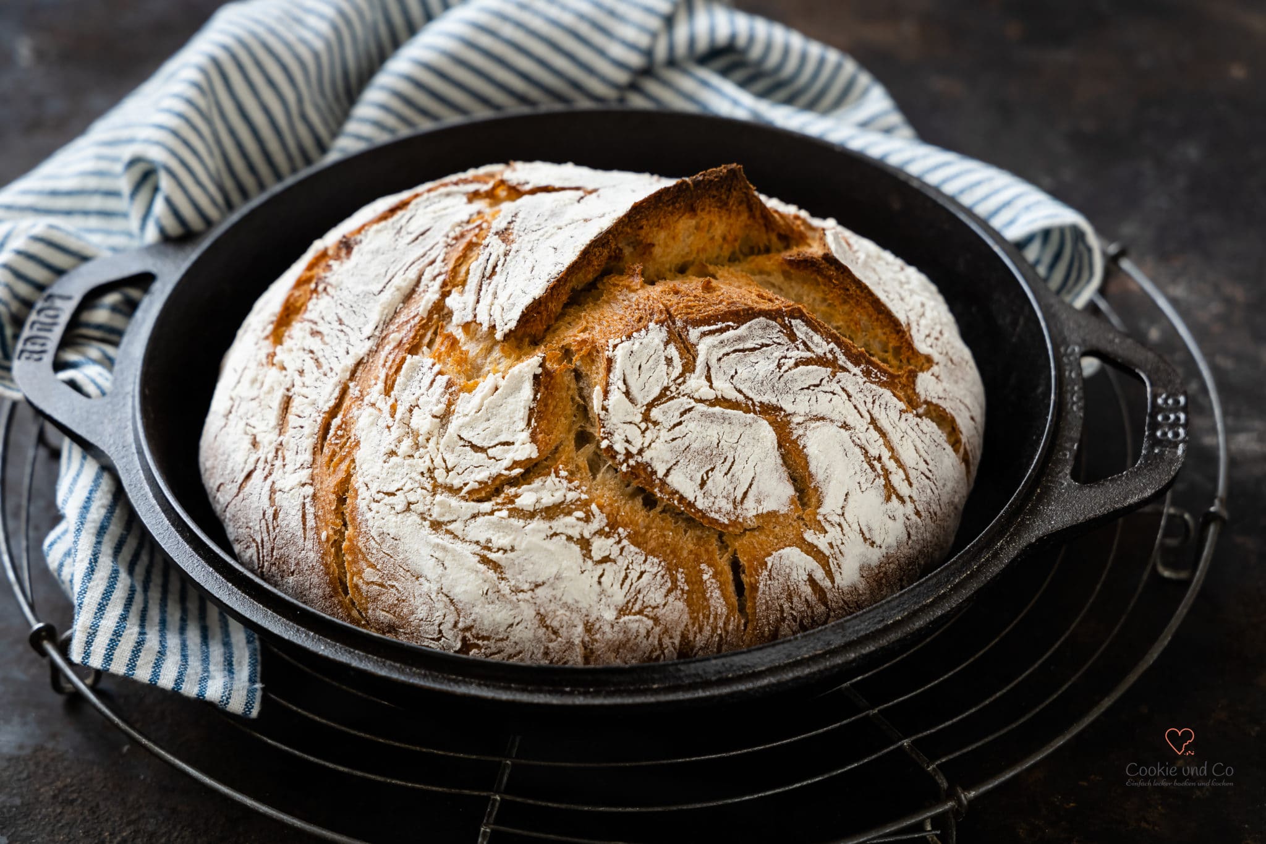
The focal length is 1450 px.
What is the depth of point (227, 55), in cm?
53.7
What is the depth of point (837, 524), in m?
0.387
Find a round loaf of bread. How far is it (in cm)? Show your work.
Pixel: (593, 422)
Edges: (206, 422), (979, 415)
Size in the image = sqrt((979 - 206)^2 + (422 - 415)^2) = 773 px
True size: about 20.9 cm
Depth = focal length * true size / size in the image = 1450 * 20.9 / 773 = 39.2 cm
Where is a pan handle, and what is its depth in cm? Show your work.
Pixel: (1158, 430)
Edges: (1090, 524), (1123, 334)
Size in the image = sqrt((1123 - 1090)^2 + (524 - 334)^2) = 193 px
True size: about 5.4 cm
Depth = focal length * true size / size in the image = 1450 * 5.4 / 193 = 40.6 cm
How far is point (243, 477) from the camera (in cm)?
40.5
